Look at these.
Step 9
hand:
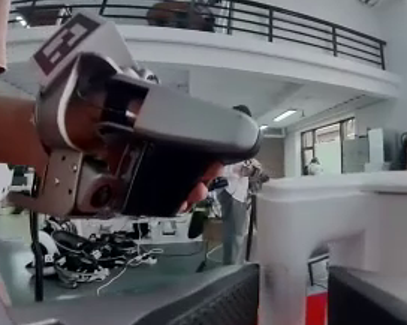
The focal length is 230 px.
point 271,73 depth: 2.8m
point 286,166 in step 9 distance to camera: 6.6m
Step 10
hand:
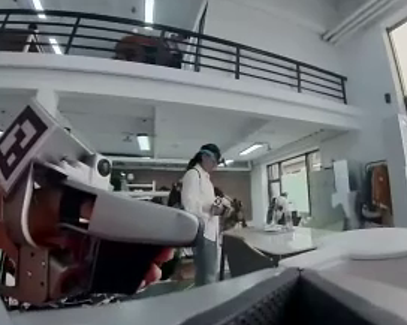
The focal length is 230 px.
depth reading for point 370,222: 2.7m
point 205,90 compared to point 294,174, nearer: Point 205,90
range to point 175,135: 4.6m
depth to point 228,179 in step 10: 6.5m
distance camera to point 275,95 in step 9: 3.9m
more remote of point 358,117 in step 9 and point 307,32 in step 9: Point 358,117 in step 9
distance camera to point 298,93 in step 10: 3.2m
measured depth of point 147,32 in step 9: 2.6m
